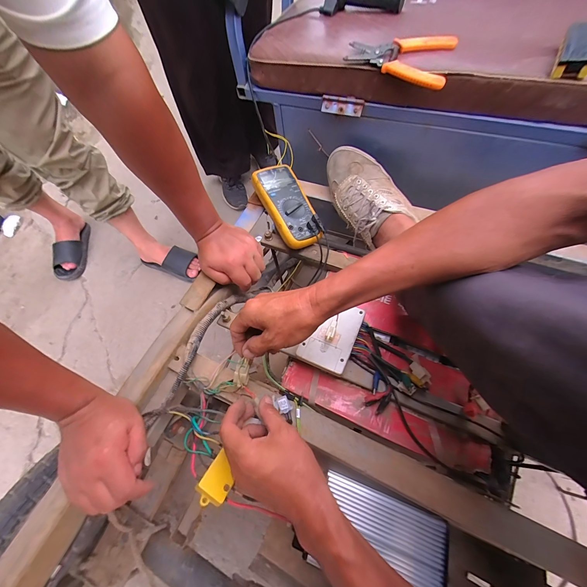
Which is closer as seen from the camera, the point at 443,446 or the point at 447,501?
the point at 447,501

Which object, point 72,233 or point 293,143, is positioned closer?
point 293,143

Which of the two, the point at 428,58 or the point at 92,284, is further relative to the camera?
the point at 92,284

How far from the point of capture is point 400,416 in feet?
1.311

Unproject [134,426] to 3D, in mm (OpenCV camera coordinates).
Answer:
(-208, 175, 353)

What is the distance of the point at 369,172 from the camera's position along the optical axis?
485 millimetres

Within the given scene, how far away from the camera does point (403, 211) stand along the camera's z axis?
0.447 meters

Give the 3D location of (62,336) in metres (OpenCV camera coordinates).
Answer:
(-0.797, 0.148, 0.930)

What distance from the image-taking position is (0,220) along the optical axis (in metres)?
1.119

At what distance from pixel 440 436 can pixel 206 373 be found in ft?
1.161

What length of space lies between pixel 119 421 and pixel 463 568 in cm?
47.3

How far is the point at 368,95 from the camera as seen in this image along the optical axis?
0.442 metres

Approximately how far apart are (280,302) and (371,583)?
0.902ft

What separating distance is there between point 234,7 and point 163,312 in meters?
0.826

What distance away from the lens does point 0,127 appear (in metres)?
0.574

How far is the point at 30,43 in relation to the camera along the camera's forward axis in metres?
0.254

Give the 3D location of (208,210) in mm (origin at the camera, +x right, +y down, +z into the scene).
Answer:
(-145, -141, 458)

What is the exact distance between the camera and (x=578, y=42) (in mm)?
330

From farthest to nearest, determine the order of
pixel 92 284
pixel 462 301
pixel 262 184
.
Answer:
pixel 92 284, pixel 262 184, pixel 462 301

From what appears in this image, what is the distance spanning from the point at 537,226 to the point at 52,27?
0.466m

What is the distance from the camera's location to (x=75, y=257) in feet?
3.295

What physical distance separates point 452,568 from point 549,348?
0.350 meters

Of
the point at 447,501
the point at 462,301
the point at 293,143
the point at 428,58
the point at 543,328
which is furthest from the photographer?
the point at 293,143
